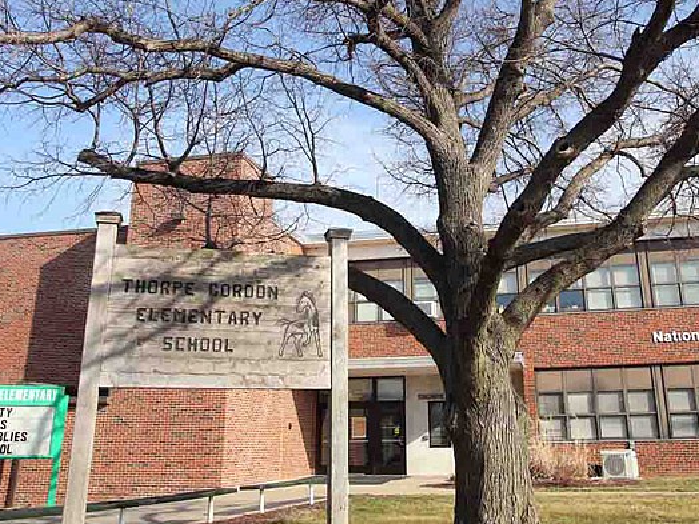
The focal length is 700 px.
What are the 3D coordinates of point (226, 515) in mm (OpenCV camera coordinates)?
(-2086, 4303, 11983)

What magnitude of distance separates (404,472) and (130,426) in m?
8.33

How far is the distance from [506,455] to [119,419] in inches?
504

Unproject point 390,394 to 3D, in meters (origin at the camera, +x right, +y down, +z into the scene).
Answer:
(1.28, 4.11, 21.71)

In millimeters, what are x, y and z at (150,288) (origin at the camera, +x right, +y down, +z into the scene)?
(-1782, 239, 6356)

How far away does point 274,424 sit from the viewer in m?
18.9

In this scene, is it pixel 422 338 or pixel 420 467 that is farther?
pixel 420 467

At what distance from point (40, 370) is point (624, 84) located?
56.3ft

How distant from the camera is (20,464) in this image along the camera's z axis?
1726cm

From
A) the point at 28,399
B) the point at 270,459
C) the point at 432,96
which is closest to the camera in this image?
the point at 432,96

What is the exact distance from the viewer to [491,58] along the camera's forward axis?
803 cm

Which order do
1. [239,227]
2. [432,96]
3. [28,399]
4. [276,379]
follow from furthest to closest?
1. [28,399]
2. [239,227]
3. [432,96]
4. [276,379]

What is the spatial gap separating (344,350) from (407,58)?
11.5ft

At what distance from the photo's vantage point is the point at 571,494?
41.9 ft

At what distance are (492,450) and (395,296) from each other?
1.92 metres

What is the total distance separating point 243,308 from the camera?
21.1ft

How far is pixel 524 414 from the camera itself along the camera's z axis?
6627 millimetres

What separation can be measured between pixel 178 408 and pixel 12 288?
6.47 meters

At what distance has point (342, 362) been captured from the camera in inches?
254

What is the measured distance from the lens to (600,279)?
20.1 m

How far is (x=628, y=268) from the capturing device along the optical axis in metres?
19.9

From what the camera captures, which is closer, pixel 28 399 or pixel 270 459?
pixel 28 399

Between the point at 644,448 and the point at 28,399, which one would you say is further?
the point at 644,448
